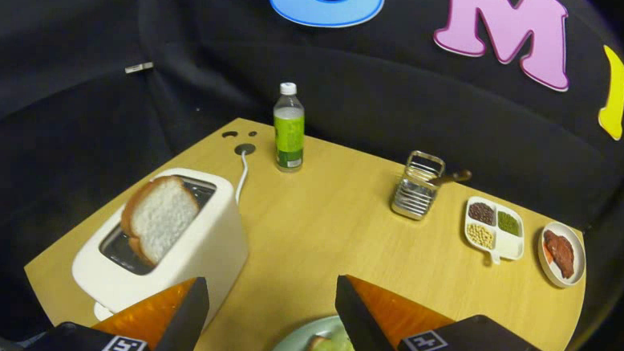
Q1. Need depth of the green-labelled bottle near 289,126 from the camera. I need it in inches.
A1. approximately 20.1 in

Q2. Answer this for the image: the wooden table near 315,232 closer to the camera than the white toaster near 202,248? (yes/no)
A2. no

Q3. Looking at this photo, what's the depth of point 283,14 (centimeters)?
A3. approximately 54.1 cm

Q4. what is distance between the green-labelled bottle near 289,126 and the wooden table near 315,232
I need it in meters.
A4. approximately 0.238 m

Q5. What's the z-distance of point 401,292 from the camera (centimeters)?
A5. approximately 35.1 cm

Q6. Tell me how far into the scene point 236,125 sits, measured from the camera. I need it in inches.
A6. approximately 31.0 in

